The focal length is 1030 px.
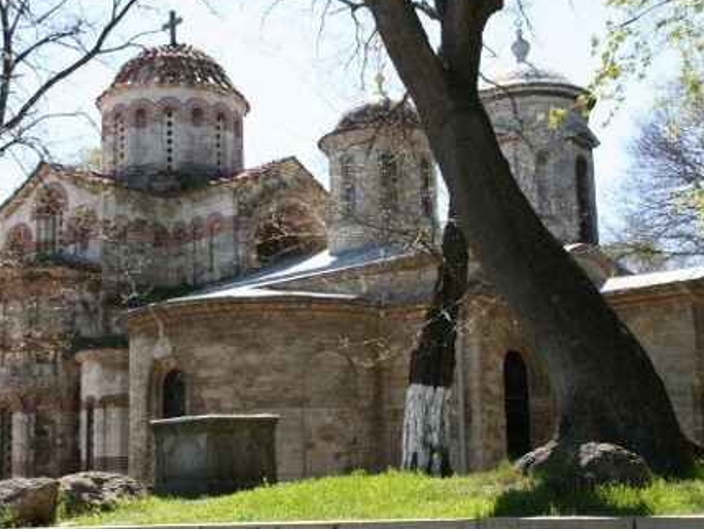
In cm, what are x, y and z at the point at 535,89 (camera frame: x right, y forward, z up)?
(357, 2018, 340)

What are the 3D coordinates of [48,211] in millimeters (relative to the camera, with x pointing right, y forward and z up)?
(-6916, 23263, 1215)

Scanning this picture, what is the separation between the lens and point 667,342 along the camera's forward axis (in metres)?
15.2

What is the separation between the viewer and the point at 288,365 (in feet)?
52.5

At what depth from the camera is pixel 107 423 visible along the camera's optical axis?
1957 centimetres

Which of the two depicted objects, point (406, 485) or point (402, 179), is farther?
point (402, 179)

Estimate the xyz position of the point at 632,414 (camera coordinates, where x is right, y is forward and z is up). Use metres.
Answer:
(1.81, 6.74, -0.97)

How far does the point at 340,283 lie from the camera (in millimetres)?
18586

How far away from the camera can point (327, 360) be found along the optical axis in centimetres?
1636

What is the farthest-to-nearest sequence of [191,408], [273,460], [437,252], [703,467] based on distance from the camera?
[191,408]
[437,252]
[273,460]
[703,467]

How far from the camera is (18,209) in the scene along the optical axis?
79.6ft

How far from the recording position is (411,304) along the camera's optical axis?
1676 centimetres

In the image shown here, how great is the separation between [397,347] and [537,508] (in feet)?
32.3

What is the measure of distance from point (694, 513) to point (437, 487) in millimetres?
2164

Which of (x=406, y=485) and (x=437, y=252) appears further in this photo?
(x=437, y=252)

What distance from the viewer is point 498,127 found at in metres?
18.5

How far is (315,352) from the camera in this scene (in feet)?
53.4

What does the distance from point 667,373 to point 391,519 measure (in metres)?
10.4

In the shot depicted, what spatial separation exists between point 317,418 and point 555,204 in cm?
620

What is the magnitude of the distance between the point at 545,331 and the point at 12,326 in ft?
51.8

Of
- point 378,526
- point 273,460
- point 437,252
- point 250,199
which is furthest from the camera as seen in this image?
point 250,199

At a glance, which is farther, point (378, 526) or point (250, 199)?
point (250, 199)

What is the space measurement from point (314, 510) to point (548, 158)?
14383 millimetres
